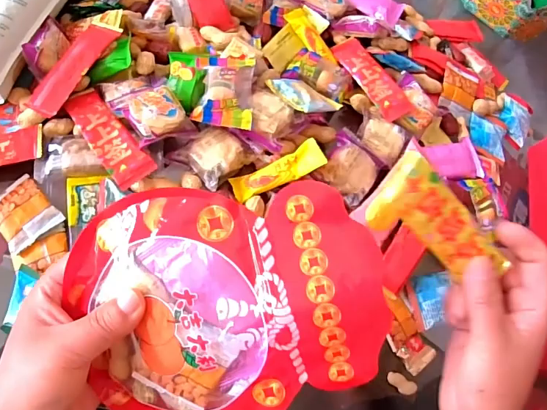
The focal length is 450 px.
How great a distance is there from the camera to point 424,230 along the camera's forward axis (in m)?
0.246

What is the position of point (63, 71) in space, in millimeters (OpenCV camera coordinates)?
(-173, -123, 349)

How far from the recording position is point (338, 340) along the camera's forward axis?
0.234 metres

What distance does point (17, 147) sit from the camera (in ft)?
1.089

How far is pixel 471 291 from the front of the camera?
248 mm

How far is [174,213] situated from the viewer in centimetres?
24.6

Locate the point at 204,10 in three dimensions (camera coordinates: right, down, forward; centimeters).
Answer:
(-6.0, -19.1, 40.8)

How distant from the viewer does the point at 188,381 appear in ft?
0.807

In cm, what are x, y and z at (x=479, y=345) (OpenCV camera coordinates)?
(12.5, 7.7, 24.2)

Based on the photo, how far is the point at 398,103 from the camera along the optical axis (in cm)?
41.7

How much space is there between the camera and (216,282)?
23.8 centimetres

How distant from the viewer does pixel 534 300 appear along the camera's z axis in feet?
0.832
